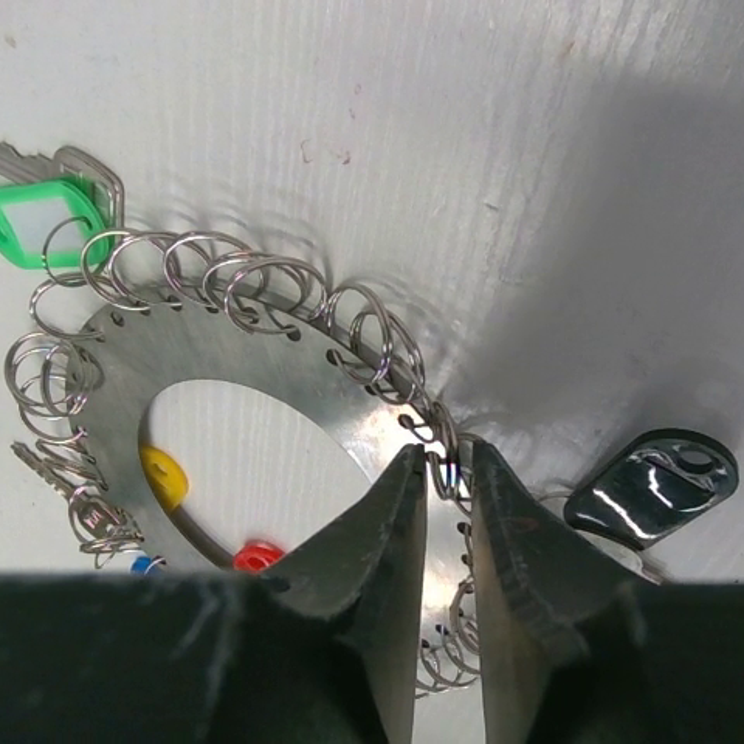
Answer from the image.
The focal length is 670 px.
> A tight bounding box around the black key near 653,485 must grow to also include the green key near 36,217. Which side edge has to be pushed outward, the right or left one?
Left.
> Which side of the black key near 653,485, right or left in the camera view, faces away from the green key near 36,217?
Right.
